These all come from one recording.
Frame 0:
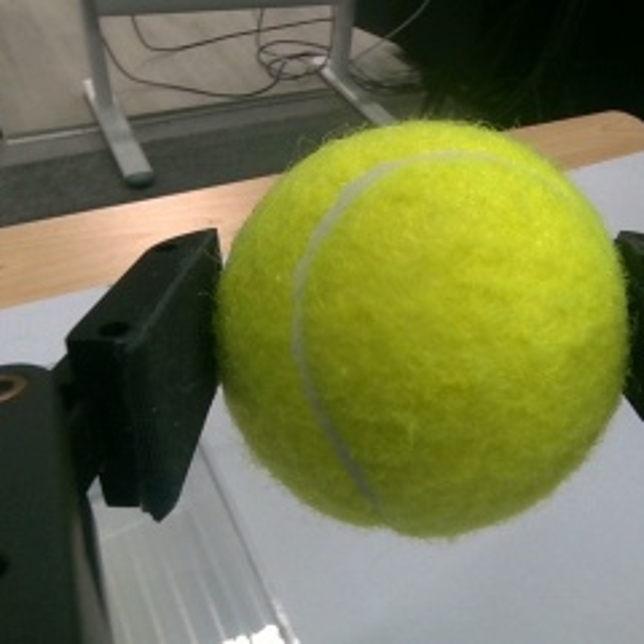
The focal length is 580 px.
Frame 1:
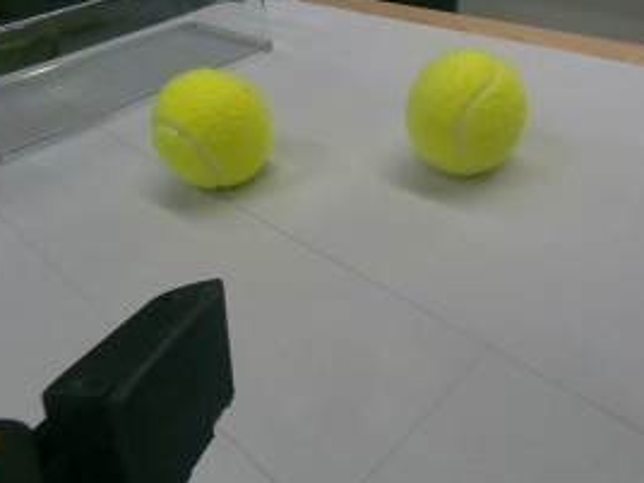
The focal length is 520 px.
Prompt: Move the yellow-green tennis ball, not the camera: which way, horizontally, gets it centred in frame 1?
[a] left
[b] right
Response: [b] right

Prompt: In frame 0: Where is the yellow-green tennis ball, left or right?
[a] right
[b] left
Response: [a] right

